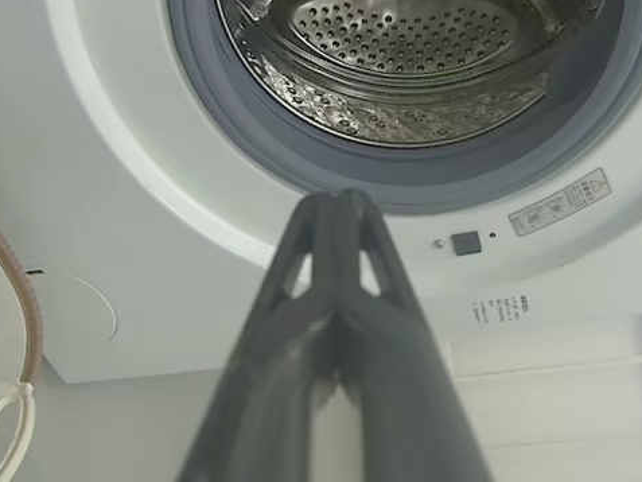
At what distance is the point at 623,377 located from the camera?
1724 mm

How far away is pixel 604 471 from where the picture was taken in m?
1.716

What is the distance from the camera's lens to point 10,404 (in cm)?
51.5

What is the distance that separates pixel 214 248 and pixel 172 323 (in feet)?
0.378

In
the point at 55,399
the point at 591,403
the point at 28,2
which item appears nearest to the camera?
the point at 28,2

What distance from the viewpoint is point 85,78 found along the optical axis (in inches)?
19.60

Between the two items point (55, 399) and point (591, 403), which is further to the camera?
point (591, 403)

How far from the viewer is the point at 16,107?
1.688 ft

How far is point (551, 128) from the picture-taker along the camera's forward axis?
1.615 ft

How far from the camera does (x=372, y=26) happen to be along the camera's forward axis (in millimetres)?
754

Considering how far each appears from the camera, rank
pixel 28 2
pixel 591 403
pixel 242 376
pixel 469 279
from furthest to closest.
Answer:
pixel 591 403 → pixel 469 279 → pixel 28 2 → pixel 242 376

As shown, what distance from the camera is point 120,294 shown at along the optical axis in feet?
2.094

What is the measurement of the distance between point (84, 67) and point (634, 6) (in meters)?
0.396

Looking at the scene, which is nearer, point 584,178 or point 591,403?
point 584,178

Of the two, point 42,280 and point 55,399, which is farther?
point 55,399

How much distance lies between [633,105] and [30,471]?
0.678 meters

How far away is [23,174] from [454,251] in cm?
36.9

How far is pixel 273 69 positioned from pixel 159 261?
202 millimetres

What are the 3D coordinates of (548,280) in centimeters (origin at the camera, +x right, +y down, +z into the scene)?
(19.0, 3.3, 55.3)

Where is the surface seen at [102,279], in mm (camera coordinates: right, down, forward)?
(-202, 34, 627)

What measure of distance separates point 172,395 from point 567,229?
2.187ft

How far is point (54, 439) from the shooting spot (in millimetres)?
762

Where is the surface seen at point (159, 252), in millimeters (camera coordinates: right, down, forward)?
(-143, 9, 594)
